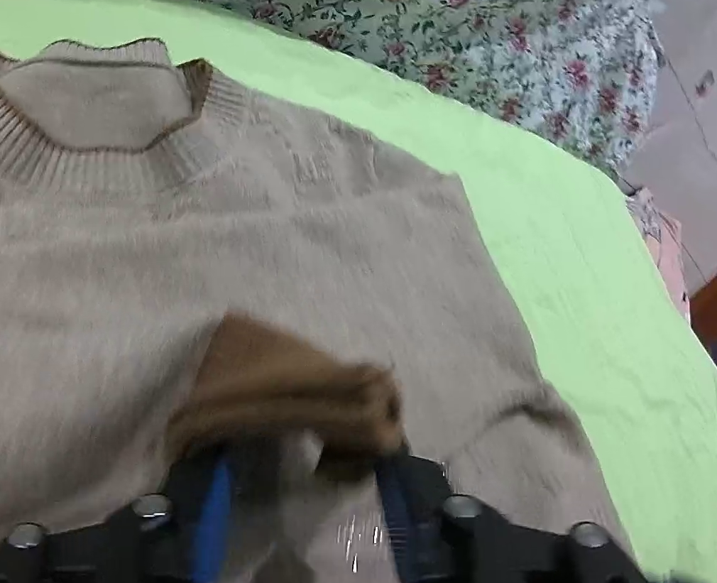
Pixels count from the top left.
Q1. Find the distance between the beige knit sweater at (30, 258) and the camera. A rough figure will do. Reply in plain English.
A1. Maybe 5 inches.

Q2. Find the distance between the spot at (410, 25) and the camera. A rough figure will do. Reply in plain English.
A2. Maybe 15 inches.

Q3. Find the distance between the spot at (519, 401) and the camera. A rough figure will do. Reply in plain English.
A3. Maybe 9 inches.

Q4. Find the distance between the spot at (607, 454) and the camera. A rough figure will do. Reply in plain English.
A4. Maybe 11 inches.

